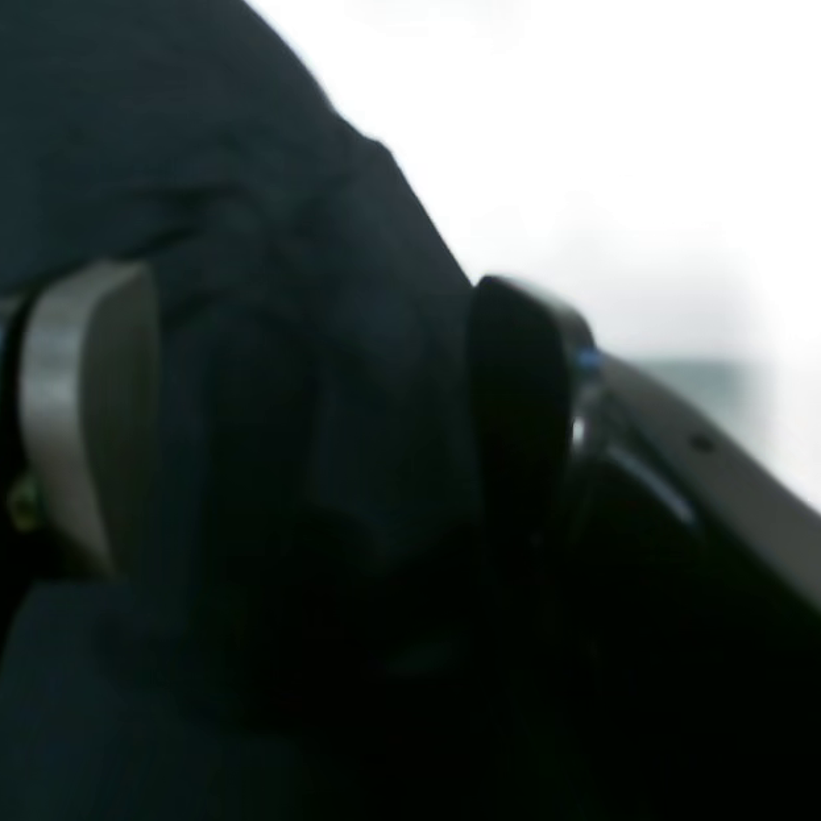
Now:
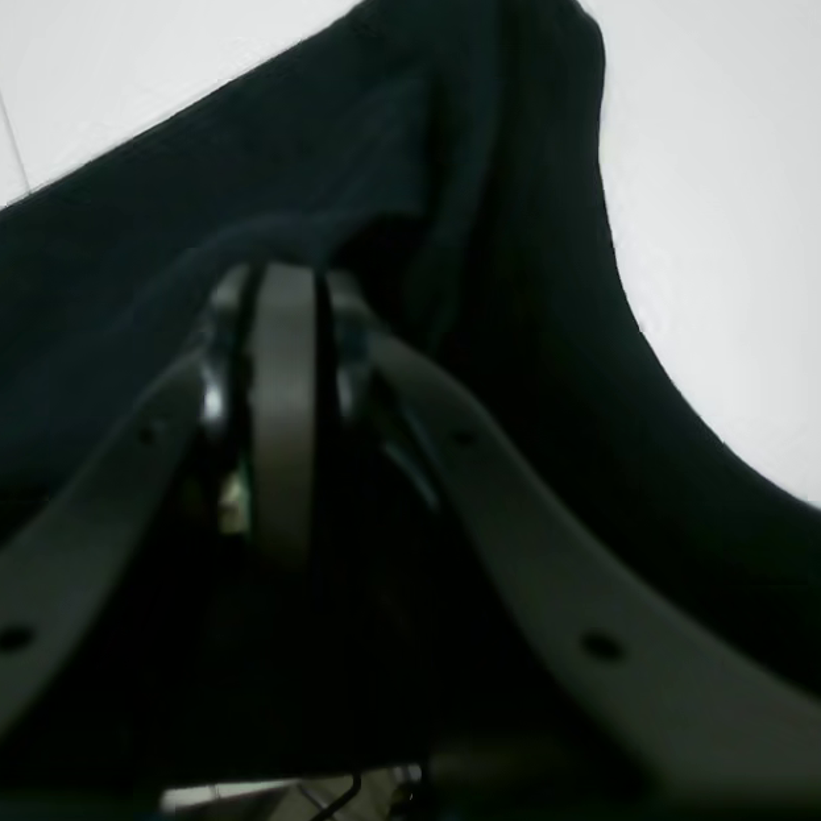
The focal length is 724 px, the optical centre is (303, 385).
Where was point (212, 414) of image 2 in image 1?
on the gripper
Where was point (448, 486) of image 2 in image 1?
on the gripper
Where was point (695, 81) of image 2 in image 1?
out of view
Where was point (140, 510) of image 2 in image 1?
on the gripper
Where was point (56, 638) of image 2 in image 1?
on the gripper
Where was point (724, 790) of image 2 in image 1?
on the gripper
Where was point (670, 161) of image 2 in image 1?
out of view
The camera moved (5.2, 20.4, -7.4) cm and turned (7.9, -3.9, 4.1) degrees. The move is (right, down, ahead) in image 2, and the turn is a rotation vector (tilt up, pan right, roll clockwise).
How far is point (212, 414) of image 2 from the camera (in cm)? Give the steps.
Match in image 1: it moves with the camera, so can't triangulate
Depth by eye ≈ 9.2 cm
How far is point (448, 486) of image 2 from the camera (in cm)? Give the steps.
Match in image 1: it moves with the camera, so can't triangulate
Depth by eye ≈ 7.7 cm
